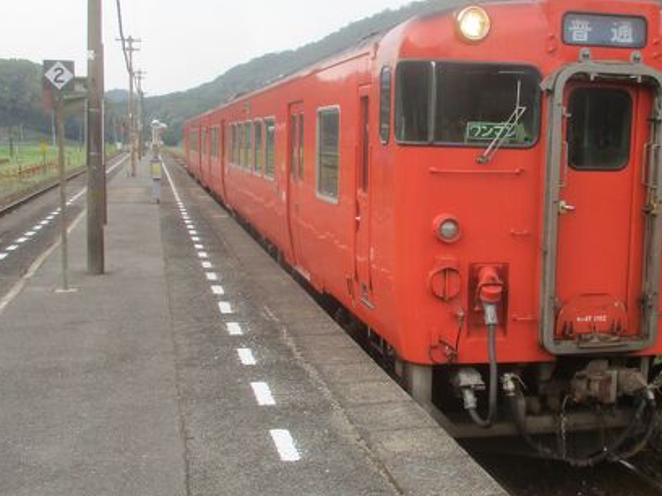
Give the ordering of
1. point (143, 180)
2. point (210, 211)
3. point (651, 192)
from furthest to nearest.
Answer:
point (143, 180)
point (210, 211)
point (651, 192)

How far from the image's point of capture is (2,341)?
8.33 m

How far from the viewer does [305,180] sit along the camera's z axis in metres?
9.49

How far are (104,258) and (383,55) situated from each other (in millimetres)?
8725

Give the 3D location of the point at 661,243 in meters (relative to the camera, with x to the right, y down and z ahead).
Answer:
(2.11, -0.03, 5.46)

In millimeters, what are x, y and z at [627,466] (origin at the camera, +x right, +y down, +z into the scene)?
(2101, 1551, 6058)

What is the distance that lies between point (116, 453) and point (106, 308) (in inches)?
188

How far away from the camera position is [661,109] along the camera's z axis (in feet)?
17.6

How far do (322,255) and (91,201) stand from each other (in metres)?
5.38

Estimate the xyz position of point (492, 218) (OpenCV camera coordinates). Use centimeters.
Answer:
(101, -19, 545)

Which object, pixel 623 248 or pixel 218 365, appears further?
pixel 218 365

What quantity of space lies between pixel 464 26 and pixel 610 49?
943mm

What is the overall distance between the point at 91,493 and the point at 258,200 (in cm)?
970

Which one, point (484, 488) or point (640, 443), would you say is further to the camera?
point (640, 443)

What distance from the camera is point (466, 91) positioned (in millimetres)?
5433

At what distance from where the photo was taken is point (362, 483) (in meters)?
4.67

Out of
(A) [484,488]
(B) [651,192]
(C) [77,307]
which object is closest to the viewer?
(A) [484,488]

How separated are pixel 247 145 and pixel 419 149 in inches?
425

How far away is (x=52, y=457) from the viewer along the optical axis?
5278 mm

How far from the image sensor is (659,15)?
5.49 metres

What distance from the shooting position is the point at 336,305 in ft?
31.2

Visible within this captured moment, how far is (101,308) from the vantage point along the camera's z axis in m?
9.93

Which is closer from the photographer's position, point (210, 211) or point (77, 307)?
point (77, 307)
